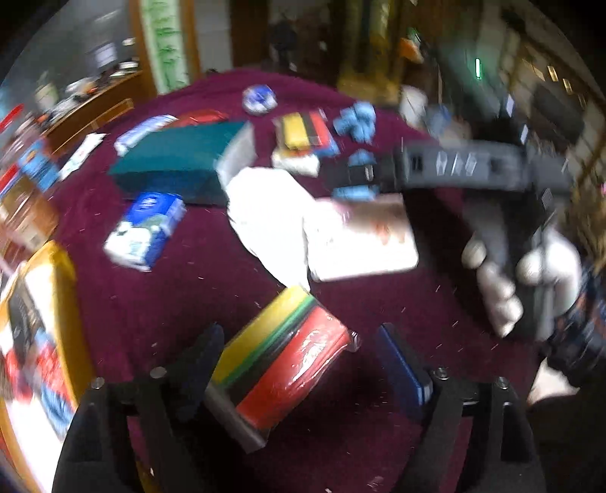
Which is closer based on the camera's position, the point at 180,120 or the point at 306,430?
the point at 306,430

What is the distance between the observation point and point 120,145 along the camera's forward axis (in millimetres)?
295

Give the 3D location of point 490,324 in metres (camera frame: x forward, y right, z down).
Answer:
(0.152, 0.174, 0.058)

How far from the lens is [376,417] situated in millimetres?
122

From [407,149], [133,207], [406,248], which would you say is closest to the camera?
[407,149]

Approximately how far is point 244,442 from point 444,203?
0.294m

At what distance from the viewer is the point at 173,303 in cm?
16.1

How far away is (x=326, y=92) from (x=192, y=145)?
36.4 cm

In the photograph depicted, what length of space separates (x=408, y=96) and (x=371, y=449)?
2.564 meters

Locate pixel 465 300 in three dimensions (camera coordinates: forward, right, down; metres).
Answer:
(0.166, 0.147, 0.035)

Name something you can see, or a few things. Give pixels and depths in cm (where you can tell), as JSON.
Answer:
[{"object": "maroon tablecloth", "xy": [151, 296], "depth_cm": 16.3}, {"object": "pink-printed tissue pack", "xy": [360, 238], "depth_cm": 16.1}, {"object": "loose blue towel", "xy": [356, 121], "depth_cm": 26.5}, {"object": "teal box", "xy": [177, 159], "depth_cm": 17.8}, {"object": "blue-and-white tissue packet", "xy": [146, 231], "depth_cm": 17.0}, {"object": "rolled blue towel", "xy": [358, 191]}]

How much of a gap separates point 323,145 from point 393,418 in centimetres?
24.7

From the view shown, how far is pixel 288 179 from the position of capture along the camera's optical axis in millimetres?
205

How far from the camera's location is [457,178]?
91mm

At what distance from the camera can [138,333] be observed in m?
0.145

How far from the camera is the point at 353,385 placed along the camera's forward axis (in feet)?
0.441

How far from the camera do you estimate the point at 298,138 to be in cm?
22.0

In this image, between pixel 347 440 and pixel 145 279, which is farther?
pixel 145 279
